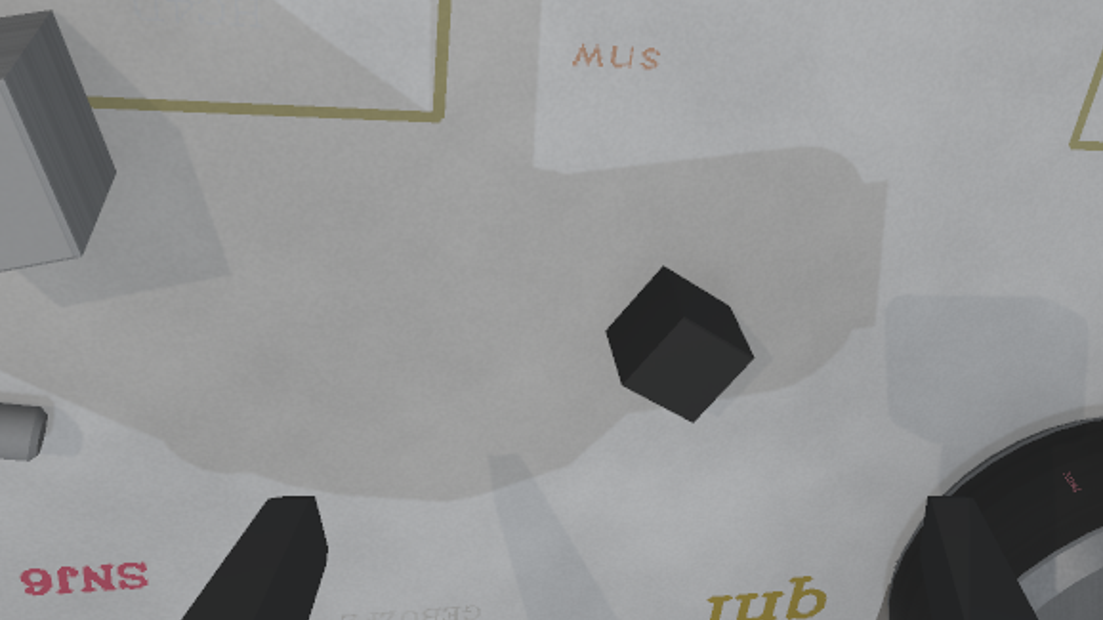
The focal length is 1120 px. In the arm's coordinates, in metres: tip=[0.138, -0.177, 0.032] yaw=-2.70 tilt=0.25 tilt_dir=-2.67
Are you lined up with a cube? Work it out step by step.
Cube: pixel (678, 346)
Going straight down, the gripper lands at: (554, 263)
Offset right in the picture ≈ 0.018 m
Offset up in the picture ≈ -0.009 m
Picture right, in the arm's axes = (cos(yaw), sin(yaw)) = (cos(-2.70), sin(-2.70)) = (-0.904, -0.427)
Picture up, in the arm's axes = (-sin(yaw), cos(yaw)) = (0.427, -0.904)
Move = offset right · picture right + offset up · picture up = 0.018 · (-0.904, -0.427) + (-0.009) · (0.427, -0.904) = (-0.020, 0.000) m
Goal = tip + move = (0.138, -0.177) + (-0.020, 0.000) = (0.118, -0.177) m
Distance to move = √((-0.020)² + 0.000²) = 0.02000 m
Lined up (within 0.02 m)? 0.02000 ≥ 0.02, so no
